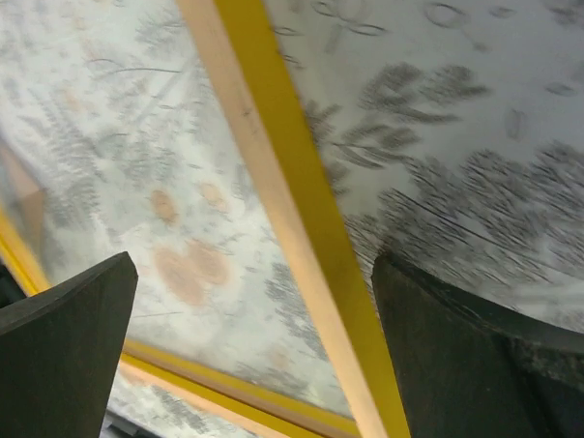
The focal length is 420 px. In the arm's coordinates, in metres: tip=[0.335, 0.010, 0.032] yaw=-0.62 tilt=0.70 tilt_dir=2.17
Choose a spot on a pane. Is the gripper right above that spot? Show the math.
Pane: pixel (62, 48)
Spot straight below the gripper: (280, 237)
Gap right in the picture ≈ -0.144 m
Gap up in the picture ≈ 0.045 m
Picture right, in the arm's axes = (cos(yaw), sin(yaw)) = (cos(-0.62), sin(-0.62)) = (0.814, -0.581)
Picture up, in the arm's axes = (-sin(yaw), cos(yaw)) = (0.581, 0.814)
Move = gap right × picture right + gap up × picture up = -0.144 × (0.814, -0.581) + 0.045 × (0.581, 0.814) = (-0.091, 0.120) m
Goal = tip + move = (0.335, 0.010) + (-0.091, 0.120) = (0.244, 0.130) m
Distance to move = √((-0.091)² + 0.120²) = 0.151 m
Lined up (within 0.02 m)? 0.151 ≥ 0.02, so no
